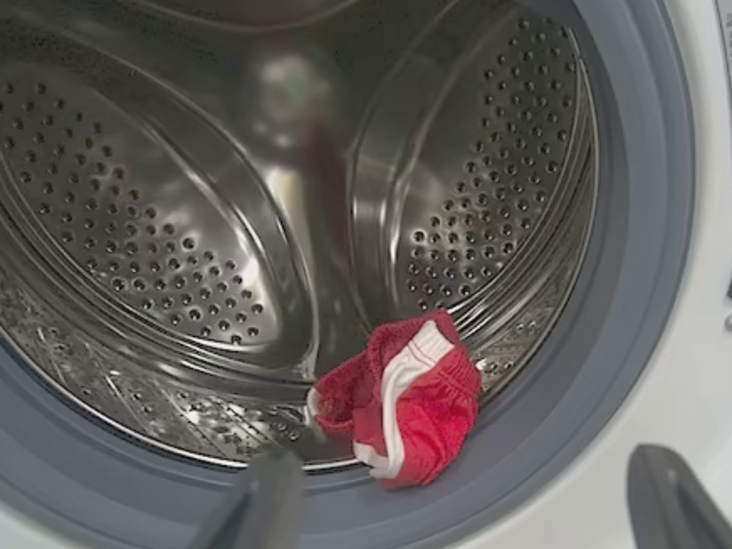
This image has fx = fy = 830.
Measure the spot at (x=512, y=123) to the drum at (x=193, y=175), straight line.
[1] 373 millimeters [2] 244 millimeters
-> 2
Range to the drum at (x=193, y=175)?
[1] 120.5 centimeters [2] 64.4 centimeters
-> 2
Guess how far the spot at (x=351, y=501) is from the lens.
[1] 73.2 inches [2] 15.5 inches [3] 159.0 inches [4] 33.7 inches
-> 2
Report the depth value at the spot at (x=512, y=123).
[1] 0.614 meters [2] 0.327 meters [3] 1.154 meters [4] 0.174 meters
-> 1
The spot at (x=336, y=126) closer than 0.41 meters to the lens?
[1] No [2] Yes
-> 1
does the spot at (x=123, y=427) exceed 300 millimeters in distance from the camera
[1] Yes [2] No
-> 1
